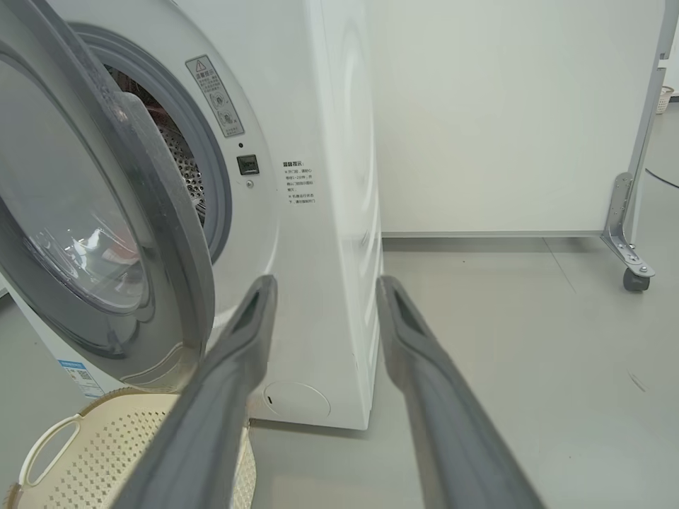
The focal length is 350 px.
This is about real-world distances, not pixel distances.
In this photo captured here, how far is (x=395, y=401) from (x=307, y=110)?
1.608 feet

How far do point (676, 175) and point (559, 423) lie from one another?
1.272m

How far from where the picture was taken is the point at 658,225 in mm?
1022

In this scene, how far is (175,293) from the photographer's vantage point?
24.9 cm

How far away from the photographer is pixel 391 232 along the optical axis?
99.9 cm

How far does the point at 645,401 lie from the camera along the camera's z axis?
533 mm

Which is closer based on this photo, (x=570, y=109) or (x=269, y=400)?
(x=269, y=400)

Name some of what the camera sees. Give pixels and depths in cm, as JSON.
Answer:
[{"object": "castor", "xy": [632, 279], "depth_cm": 76.8}]

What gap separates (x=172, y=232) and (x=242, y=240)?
189mm

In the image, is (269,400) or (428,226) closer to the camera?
(269,400)

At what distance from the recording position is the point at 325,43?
332mm

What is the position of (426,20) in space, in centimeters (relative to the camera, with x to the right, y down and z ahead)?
(18.2, -49.2, 77.1)

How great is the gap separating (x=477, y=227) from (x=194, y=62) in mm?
804

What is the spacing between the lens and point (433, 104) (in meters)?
0.841

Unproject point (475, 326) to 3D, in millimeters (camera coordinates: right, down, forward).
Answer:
(286, 153, 742)

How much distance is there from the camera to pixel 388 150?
35.53 inches

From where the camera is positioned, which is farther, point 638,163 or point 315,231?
point 638,163

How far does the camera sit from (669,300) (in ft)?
2.412
